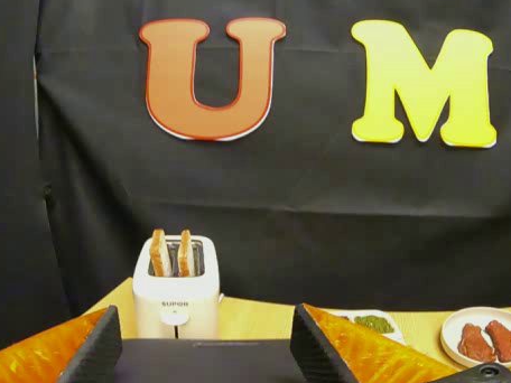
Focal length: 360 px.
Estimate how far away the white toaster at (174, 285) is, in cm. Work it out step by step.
True span ≈ 11.8 cm
Edges: (132, 285), (219, 285)
Apparent span = 219 − 132 = 87 px
Distance from the camera = focal length × true span ÷ apparent span = 360 × 11.8 ÷ 87 = 48.8 cm
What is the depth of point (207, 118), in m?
0.76
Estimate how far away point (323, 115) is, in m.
0.72
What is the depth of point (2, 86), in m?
0.69
